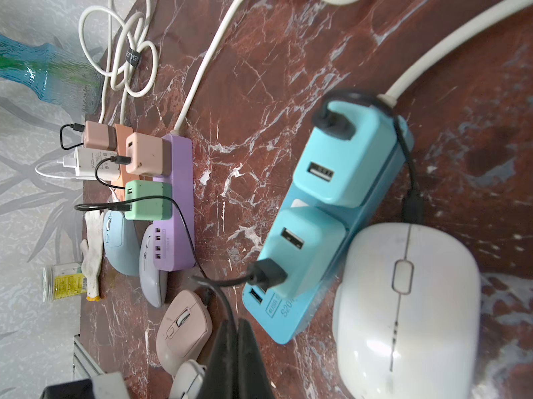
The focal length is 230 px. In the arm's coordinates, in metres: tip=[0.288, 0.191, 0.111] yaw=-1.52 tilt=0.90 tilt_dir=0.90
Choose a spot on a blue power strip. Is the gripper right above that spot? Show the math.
Blue power strip: pixel (284, 318)
Where the gripper would land: (312, 290)
Error right in the picture ≈ -0.021 m
Error up in the picture ≈ -0.022 m
Picture right, in the arm's axes = (cos(yaw), sin(yaw)) = (cos(-1.52), sin(-1.52)) = (0.051, -0.999)
Picture up, in the arm's axes = (-sin(yaw), cos(yaw)) = (0.999, 0.051)
Move = error right · picture right + error up · picture up = -0.021 · (0.051, -0.999) + (-0.022) · (0.999, 0.051) = (-0.023, 0.020) m
Goal = tip + move = (0.288, 0.191) + (-0.023, 0.020) = (0.265, 0.211) m
Length of the move = √((-0.023)² + 0.020²) = 0.030 m
Lined up (within 0.02 m)? 0.030 ≥ 0.02, so no
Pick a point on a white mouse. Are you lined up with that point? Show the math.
White mouse: pixel (408, 294)
Where the gripper would land: (312, 290)
Error right in the picture ≈ 0.052 m
Error up in the picture ≈ 0.009 m
Picture right, in the arm's axes = (cos(yaw), sin(yaw)) = (cos(-1.52), sin(-1.52)) = (0.051, -0.999)
Picture up, in the arm's axes = (-sin(yaw), cos(yaw)) = (0.999, 0.051)
Move = error right · picture right + error up · picture up = 0.052 · (0.051, -0.999) + 0.009 · (0.999, 0.051) = (0.012, -0.051) m
Goal = tip + move = (0.288, 0.191) + (0.012, -0.051) = (0.300, 0.140) m
Length of the move = √(0.012² + (-0.051)²) = 0.052 m
Lined up (within 0.02 m)? 0.052 ≥ 0.02, so no
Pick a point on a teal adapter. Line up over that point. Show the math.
Teal adapter: pixel (339, 167)
Where the gripper would land: (312, 290)
Error right in the picture ≈ 0.034 m
Error up in the picture ≈ 0.065 m
Picture right, in the arm's axes = (cos(yaw), sin(yaw)) = (cos(-1.52), sin(-1.52)) = (0.051, -0.999)
Picture up, in the arm's axes = (-sin(yaw), cos(yaw)) = (0.999, 0.051)
Move = error right · picture right + error up · picture up = 0.034 · (0.051, -0.999) + 0.065 · (0.999, 0.051) = (0.067, -0.031) m
Goal = tip + move = (0.288, 0.191) + (0.067, -0.031) = (0.355, 0.160) m
Length of the move = √(0.067² + (-0.031)²) = 0.074 m
Lined up before the move (within 0.02 m)? 0.074 ≥ 0.02, so no
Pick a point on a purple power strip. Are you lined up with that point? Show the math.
Purple power strip: pixel (173, 248)
Where the gripper would land: (312, 290)
Error right in the picture ≈ -0.169 m
Error up in the picture ≈ 0.012 m
Picture right, in the arm's axes = (cos(yaw), sin(yaw)) = (cos(-1.52), sin(-1.52)) = (0.051, -0.999)
Picture up, in the arm's axes = (-sin(yaw), cos(yaw)) = (0.999, 0.051)
Move = error right · picture right + error up · picture up = -0.169 · (0.051, -0.999) + 0.012 · (0.999, 0.051) = (0.003, 0.169) m
Goal = tip + move = (0.288, 0.191) + (0.003, 0.169) = (0.291, 0.360) m
Length of the move = √(0.003² + 0.169²) = 0.169 m
Lined up (within 0.02 m)? 0.169 ≥ 0.02, so no
